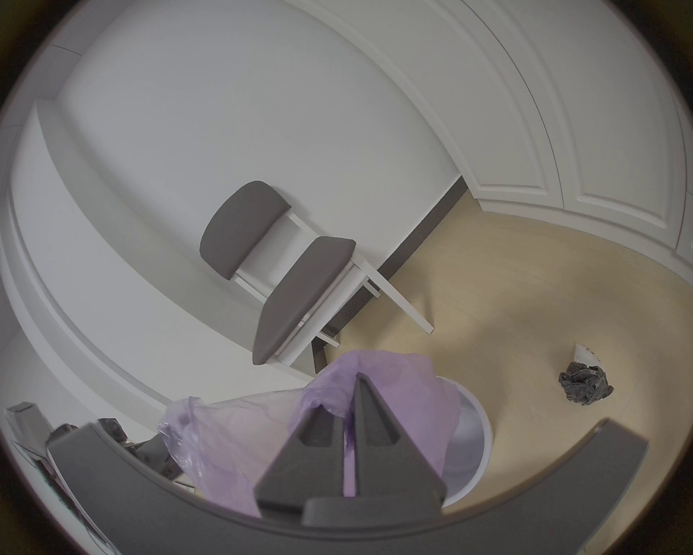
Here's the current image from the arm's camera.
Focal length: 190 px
Looking at point column 508, row 184 and point column 271, row 240, what sits nearer the lens is point column 508, row 184.
Of point column 358, row 217 and point column 274, row 381, the more distant from the viewpoint is point column 358, row 217.
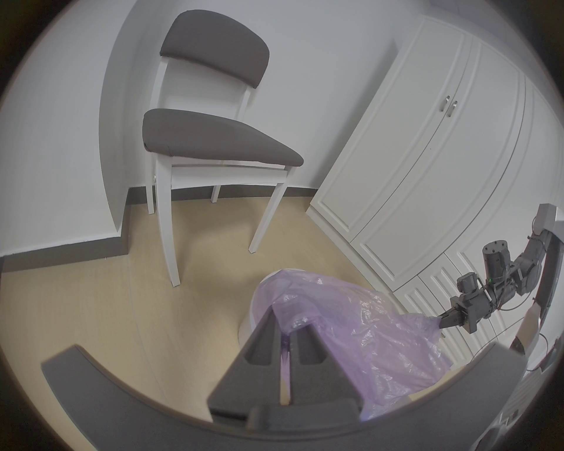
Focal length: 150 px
Looking at point column 387, row 114 and point column 178, row 287, what sits nearer the lens is point column 178, row 287.
Of point column 305, row 172 and point column 415, row 277, the more distant from the viewpoint is point column 305, row 172.
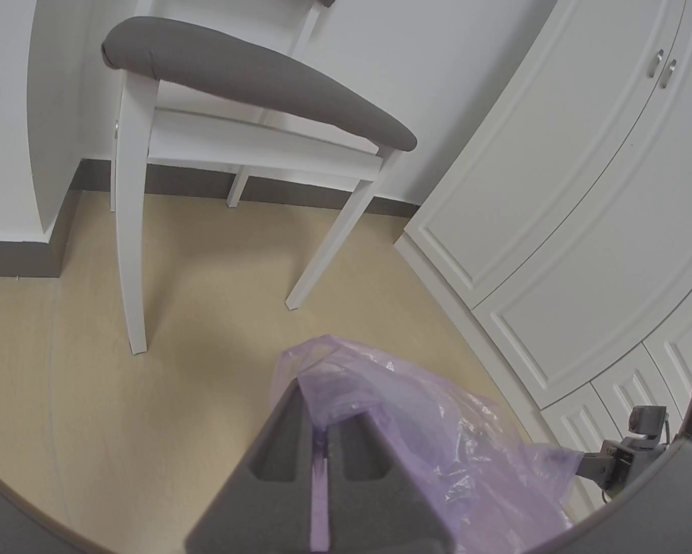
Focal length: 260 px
Looking at point column 292, row 53 and point column 222, row 216, what sits nearer the lens is point column 292, row 53.
Of point column 541, row 331 and point column 443, row 123, the more distant from the viewpoint is point column 443, row 123.
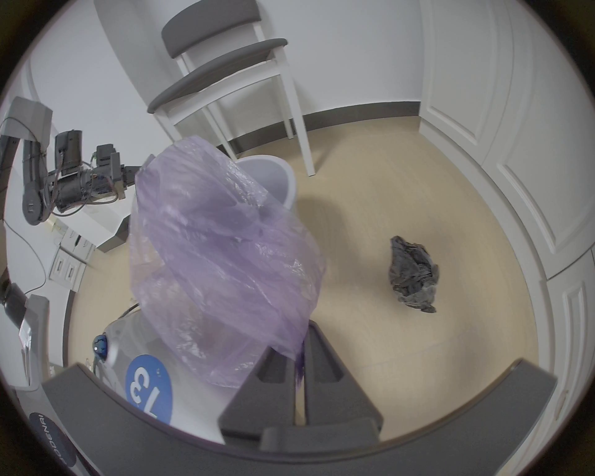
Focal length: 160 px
Looking at point column 400, row 177 and point column 415, row 356, what sits nearer the lens is point column 415, row 356.
Of point column 280, row 100 and point column 419, row 339, the more distant from the viewpoint is point column 280, row 100.
